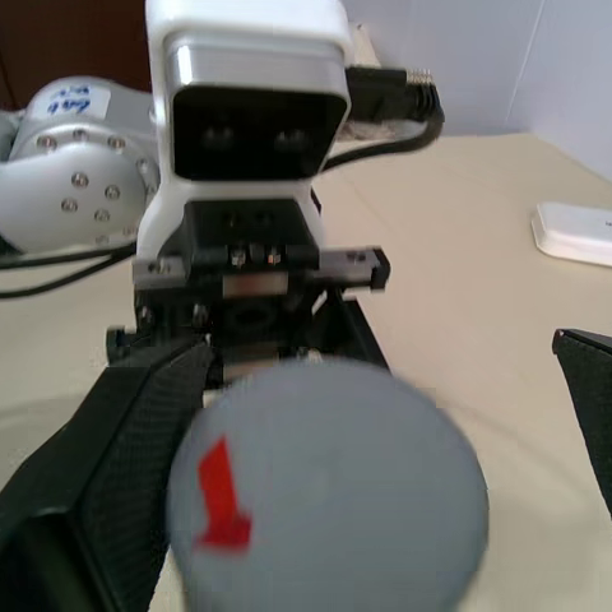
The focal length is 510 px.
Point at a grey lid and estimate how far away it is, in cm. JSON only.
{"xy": [358, 483], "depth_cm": 7.0}
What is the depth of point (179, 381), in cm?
8.1
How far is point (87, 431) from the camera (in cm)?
6.3
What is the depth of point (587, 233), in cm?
52.5
